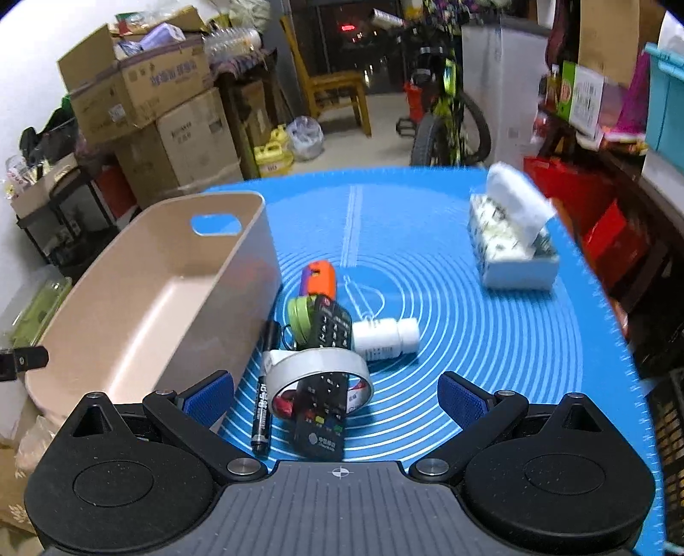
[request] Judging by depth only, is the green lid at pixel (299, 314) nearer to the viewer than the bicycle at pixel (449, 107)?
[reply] yes
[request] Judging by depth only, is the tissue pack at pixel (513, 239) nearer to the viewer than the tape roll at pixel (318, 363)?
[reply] no
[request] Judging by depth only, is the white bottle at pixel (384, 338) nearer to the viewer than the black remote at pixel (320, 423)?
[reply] no
